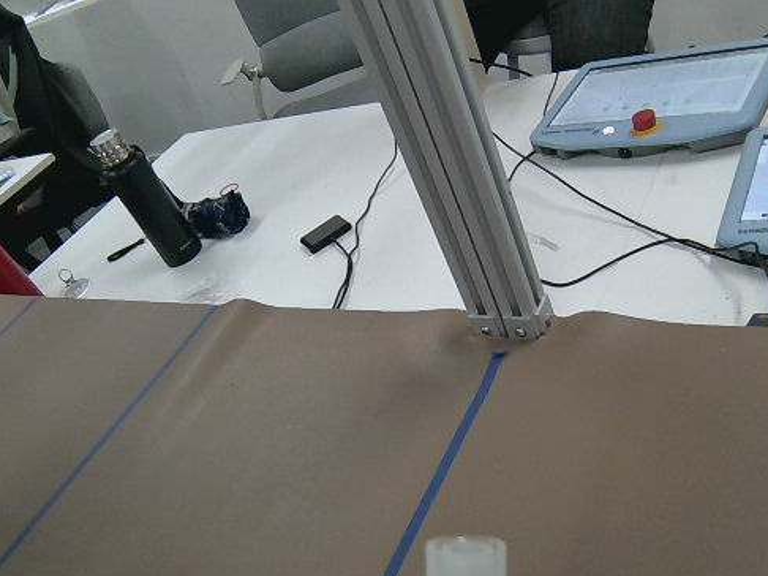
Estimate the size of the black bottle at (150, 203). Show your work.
True size ~ 23.2 cm
Endpoints: (101, 133), (189, 259)
Apparent size = sqrt((189 - 101)**2 + (259 - 133)**2) = 154 px
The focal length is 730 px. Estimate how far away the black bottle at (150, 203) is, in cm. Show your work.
Depth = focal length * true size / apparent size = 730 * 23.2 / 154 = 110.0 cm
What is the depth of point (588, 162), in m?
0.982
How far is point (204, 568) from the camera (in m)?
0.578
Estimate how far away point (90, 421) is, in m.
0.796
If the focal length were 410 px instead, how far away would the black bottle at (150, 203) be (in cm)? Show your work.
Depth = focal length * true size / apparent size = 410 * 23.2 / 154 = 61.8 cm
